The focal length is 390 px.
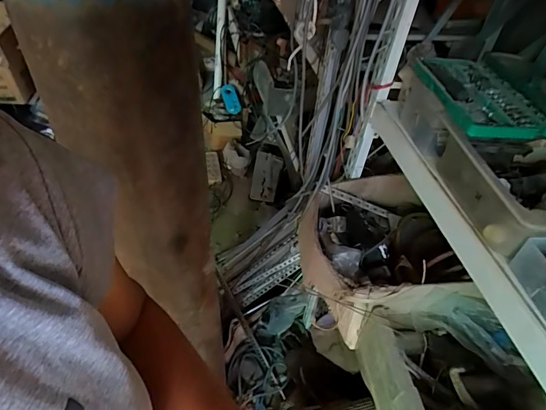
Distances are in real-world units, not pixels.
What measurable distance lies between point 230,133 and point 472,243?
172.9cm

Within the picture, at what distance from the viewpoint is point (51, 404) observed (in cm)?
19.2

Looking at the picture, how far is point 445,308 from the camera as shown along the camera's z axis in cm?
79.7

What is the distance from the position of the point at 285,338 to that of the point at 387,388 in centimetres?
78.9

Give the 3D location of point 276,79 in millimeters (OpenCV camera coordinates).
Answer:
(13, -530, 1661)

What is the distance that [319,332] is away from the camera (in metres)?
1.316

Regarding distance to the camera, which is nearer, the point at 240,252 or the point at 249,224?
the point at 240,252

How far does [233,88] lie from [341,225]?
1.424 metres

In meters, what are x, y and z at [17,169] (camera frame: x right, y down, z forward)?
(-0.127, -0.018, 0.197)

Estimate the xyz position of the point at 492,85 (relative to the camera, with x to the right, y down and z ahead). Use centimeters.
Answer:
(38.0, -20.7, 67.6)

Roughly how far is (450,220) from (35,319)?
597 mm

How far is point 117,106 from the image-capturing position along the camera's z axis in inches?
18.80

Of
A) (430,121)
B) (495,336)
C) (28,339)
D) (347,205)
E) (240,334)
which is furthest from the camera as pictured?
(240,334)

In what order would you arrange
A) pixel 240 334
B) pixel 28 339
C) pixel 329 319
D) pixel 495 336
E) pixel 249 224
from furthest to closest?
pixel 249 224 → pixel 240 334 → pixel 329 319 → pixel 495 336 → pixel 28 339

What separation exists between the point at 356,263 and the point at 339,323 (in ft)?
0.433

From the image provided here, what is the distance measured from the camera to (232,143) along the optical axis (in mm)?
2161

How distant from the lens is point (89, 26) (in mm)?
412

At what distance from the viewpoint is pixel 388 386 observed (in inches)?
27.33

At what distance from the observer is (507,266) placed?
532 millimetres

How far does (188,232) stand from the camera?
692 millimetres

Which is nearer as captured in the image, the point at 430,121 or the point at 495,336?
the point at 430,121

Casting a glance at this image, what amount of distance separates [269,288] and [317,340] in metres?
0.275

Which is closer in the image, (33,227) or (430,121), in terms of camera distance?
(33,227)
